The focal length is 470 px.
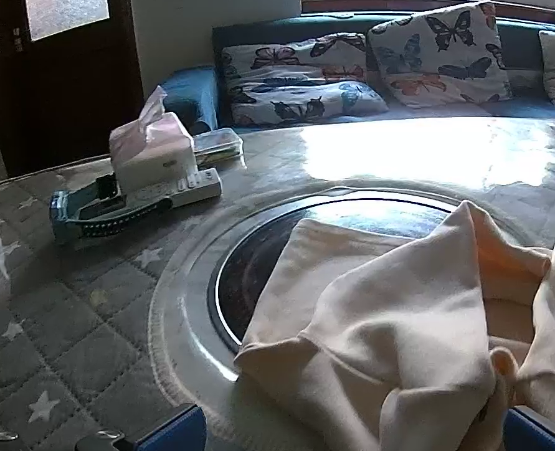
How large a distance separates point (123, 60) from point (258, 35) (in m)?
0.73

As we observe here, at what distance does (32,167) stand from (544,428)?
2752mm

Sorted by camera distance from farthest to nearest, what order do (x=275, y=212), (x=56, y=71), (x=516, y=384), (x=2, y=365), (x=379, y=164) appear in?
(x=56, y=71) → (x=379, y=164) → (x=275, y=212) → (x=2, y=365) → (x=516, y=384)

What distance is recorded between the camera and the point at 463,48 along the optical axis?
1.86 m

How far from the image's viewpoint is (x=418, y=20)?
185.0cm

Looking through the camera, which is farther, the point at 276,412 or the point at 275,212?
the point at 275,212

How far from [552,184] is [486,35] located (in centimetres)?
177.4

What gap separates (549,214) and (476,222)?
0.448ft

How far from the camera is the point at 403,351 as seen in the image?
207 mm

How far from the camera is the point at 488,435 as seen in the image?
0.15m

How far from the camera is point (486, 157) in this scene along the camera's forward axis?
49.9cm

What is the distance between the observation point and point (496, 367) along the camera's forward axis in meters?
0.17

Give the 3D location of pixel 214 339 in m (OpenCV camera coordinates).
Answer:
(-0.042, 0.072, 0.292)

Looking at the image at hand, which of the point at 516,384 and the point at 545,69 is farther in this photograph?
the point at 545,69

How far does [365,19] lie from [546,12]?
4.073 feet

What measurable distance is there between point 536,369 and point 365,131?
1.566 feet

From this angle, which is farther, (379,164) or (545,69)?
(545,69)

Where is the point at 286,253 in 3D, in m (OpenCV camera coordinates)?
(0.007, 0.022, 0.357)

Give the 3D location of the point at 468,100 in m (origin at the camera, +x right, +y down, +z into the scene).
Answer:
(0.806, -0.571, 1.863)

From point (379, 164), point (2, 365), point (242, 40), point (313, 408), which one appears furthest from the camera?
point (242, 40)

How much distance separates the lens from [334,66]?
1888 millimetres

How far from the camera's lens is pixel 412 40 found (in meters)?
1.87

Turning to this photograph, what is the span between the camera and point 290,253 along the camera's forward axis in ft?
1.18
